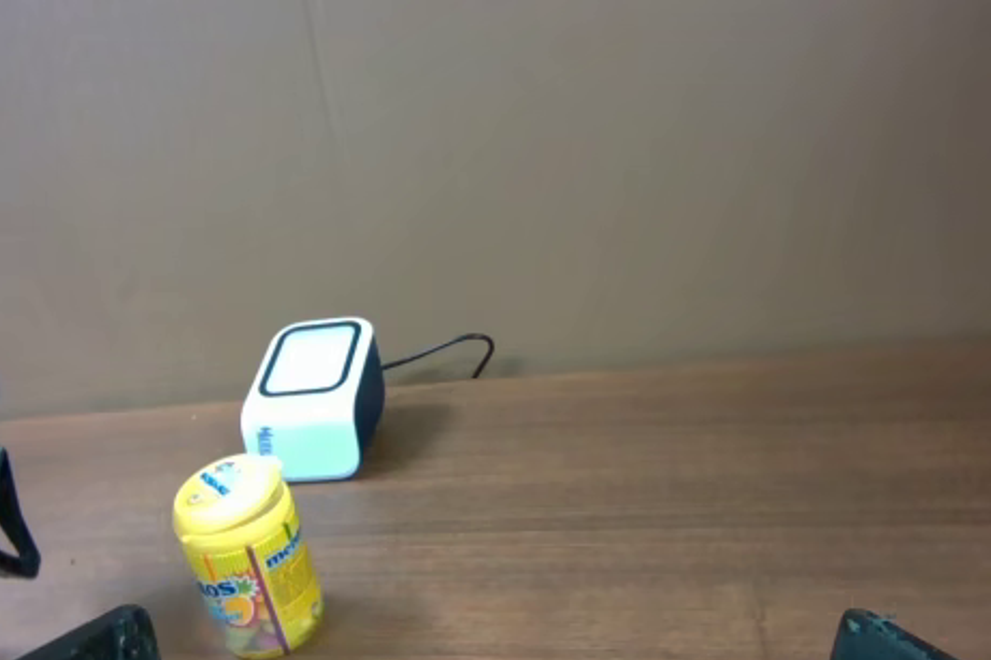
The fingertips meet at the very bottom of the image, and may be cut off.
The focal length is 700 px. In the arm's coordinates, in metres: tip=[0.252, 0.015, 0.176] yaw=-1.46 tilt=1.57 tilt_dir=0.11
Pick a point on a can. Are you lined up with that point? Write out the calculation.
Can: at (235, 519)
Going straight down, the gripper lands: below the image
Offset right in the image ≈ -0.139 m
Offset up in the image ≈ 0.199 m
Image right, in the arm's axes = (cos(yaw), sin(yaw)) = (cos(-1.46), sin(-1.46)) = (0.111, -0.994)
Image up, in the arm's axes = (-sin(yaw), cos(yaw)) = (0.994, 0.111)
Move = offset right × image right + offset up × image up = -0.139 × (0.111, -0.994) + 0.199 × (0.994, 0.111) = (0.182, 0.160) m
Goal = tip + move = (0.252, 0.015) + (0.182, 0.160) = (0.434, 0.175) m
Length of the move = √(0.182² + 0.160²) = 0.242 m
Lined up (within 0.02 m)? 0.242 ≥ 0.02, so no
